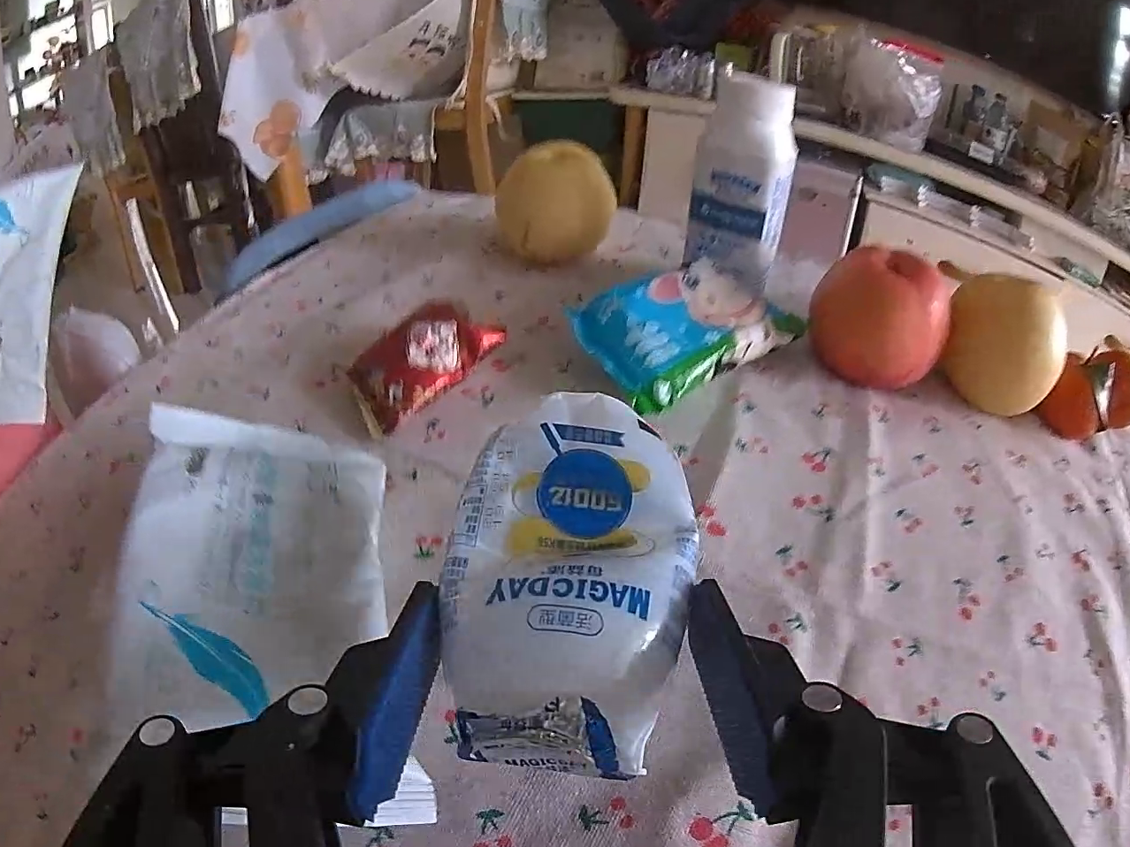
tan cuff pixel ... not in this picture
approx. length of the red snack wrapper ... 6.0 centimeters
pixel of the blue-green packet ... (675, 332)
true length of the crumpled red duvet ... not found
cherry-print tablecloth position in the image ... (967, 580)
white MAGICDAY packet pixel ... (569, 571)
